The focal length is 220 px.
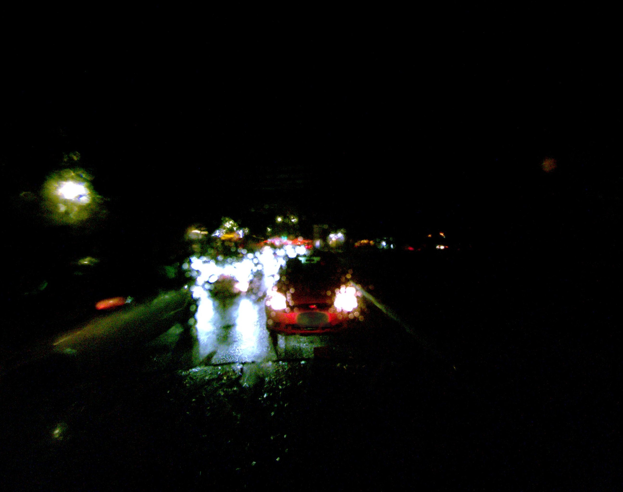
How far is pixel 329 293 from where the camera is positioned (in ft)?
12.9

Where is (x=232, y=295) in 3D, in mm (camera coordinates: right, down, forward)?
(-2927, 1707, 8021)

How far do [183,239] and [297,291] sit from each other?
67.9 ft

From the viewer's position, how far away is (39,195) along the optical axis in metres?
9.64

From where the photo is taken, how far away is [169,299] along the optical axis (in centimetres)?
375

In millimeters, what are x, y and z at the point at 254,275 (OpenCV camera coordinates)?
(-2474, 1148, 9233)

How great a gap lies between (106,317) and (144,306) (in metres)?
0.77

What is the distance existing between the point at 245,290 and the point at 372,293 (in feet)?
15.4

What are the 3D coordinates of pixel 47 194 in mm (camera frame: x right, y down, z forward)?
(-12007, -2447, 9889)

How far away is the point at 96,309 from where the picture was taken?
256cm

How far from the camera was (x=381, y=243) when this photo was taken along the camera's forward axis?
63.4 m

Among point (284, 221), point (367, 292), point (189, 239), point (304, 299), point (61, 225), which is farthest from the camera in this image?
point (284, 221)

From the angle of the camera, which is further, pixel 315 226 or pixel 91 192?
pixel 315 226

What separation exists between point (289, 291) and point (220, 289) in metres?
5.10

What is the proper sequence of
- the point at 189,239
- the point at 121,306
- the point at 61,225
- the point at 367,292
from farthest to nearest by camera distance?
the point at 189,239
the point at 61,225
the point at 367,292
the point at 121,306

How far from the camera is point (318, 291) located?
396cm

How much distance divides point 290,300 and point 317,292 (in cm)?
49

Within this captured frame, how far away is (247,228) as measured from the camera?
74.2 m

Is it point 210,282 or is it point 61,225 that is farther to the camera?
point 61,225

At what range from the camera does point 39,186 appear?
961 cm

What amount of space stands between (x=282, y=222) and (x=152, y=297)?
77.2m

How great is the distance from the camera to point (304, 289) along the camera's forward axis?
3950 millimetres

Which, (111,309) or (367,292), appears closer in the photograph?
(111,309)
